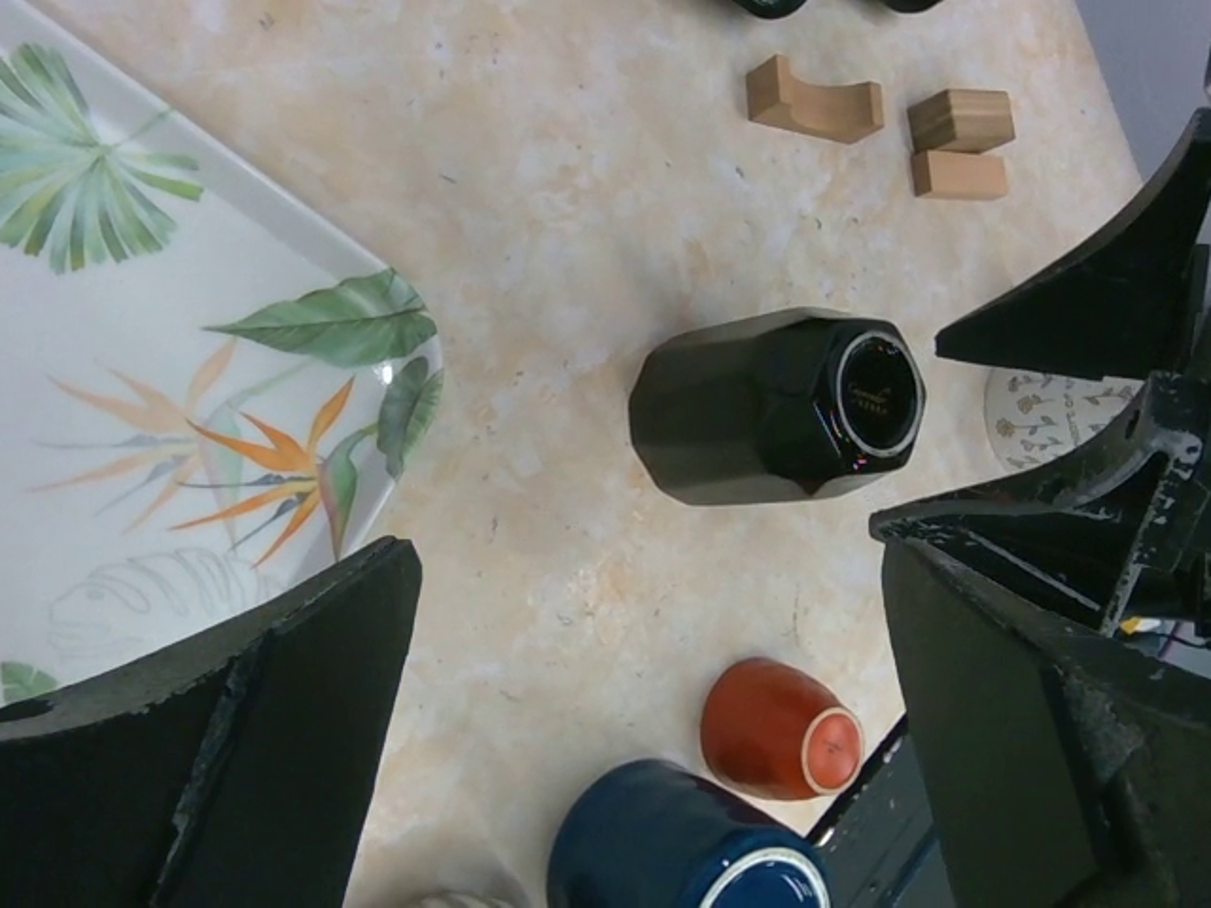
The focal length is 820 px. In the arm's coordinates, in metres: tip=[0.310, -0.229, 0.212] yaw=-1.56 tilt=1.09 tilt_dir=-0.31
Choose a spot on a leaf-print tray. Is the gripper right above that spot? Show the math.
Leaf-print tray: pixel (140, 369)
Spot straight below the gripper: (390, 561)
Offset right in the picture ≈ -0.087 m
Offset up in the picture ≈ 0.062 m
Picture right, in the arm's axes = (cos(yaw), sin(yaw)) = (cos(-1.56), sin(-1.56)) = (0.011, -1.000)
Picture up, in the arm's axes = (-sin(yaw), cos(yaw)) = (1.000, 0.011)
Move = offset right * picture right + offset up * picture up = -0.087 * (0.011, -1.000) + 0.062 * (1.000, 0.011) = (0.061, 0.088) m
Target = tip + move = (0.310, -0.229) + (0.061, 0.088) = (0.371, -0.141) m
Distance to move = sqrt(0.061^2 + 0.088^2) = 0.107 m
Lined up (within 0.02 m)? 0.107 >= 0.02, so no
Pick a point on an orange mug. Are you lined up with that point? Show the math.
Orange mug: pixel (782, 736)
Spot straight below the gripper: (390, 561)
Offset right in the picture ≈ 0.163 m
Offset up in the picture ≈ -0.077 m
Picture right, in the arm's axes = (cos(yaw), sin(yaw)) = (cos(-1.56), sin(-1.56)) = (0.011, -1.000)
Picture up, in the arm's axes = (-sin(yaw), cos(yaw)) = (1.000, 0.011)
Move = offset right * picture right + offset up * picture up = 0.163 * (0.011, -1.000) + (-0.077) * (1.000, 0.011) = (-0.075, -0.164) m
Target = tip + move = (0.310, -0.229) + (-0.075, -0.164) = (0.235, -0.393) m
Distance to move = sqrt((-0.075)^2 + (-0.164)^2) = 0.180 m
Lined up (within 0.02 m)? 0.180 >= 0.02, so no
